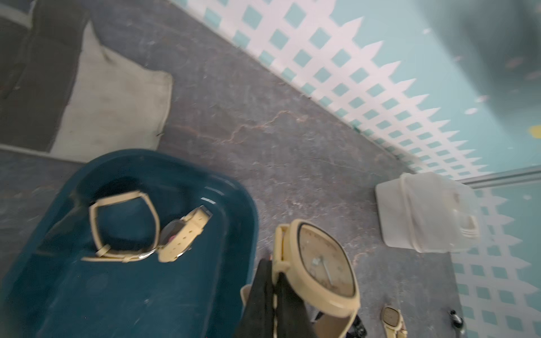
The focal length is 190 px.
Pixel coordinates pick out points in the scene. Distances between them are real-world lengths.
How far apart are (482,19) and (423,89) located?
5.24 inches

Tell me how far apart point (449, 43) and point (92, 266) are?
58.5 centimetres

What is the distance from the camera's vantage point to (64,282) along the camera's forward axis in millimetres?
164

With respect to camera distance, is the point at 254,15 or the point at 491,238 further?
the point at 491,238

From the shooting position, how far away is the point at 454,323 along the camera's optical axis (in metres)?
0.522

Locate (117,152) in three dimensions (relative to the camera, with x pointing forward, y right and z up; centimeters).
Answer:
(15.8, -13.0, 0.9)

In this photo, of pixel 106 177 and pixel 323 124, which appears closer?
pixel 106 177

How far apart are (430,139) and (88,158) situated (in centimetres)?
75.5

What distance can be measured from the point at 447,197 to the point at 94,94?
608mm

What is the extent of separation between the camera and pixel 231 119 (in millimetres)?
307

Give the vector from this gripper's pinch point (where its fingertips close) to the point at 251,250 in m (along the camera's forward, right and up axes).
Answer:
(0.105, -0.023, -0.035)

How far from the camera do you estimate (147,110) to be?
0.238 meters

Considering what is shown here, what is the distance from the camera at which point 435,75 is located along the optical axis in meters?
0.389

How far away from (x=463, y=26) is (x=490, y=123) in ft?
1.021

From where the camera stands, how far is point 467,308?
0.636 meters

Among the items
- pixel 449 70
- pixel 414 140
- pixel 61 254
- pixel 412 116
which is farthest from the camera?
pixel 414 140

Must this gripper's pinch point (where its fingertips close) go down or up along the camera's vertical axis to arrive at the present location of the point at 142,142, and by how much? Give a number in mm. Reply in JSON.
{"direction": "up", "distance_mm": 74}

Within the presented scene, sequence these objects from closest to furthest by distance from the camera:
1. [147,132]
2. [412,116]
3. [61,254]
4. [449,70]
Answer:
1. [61,254]
2. [147,132]
3. [449,70]
4. [412,116]

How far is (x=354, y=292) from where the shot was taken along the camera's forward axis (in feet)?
0.268

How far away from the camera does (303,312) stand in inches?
2.43

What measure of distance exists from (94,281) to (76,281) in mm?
12

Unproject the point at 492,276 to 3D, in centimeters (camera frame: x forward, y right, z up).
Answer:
(61.5, 71.3, -34.5)

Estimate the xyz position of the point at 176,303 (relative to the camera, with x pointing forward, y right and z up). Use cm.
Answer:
(20.5, -10.5, -14.2)

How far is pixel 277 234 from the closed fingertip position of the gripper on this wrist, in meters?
0.017

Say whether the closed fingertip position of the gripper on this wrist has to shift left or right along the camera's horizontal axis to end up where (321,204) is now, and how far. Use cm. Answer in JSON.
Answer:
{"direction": "right", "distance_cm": 9.3}

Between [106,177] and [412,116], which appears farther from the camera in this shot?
[412,116]

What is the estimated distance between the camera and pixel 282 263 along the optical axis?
0.264ft
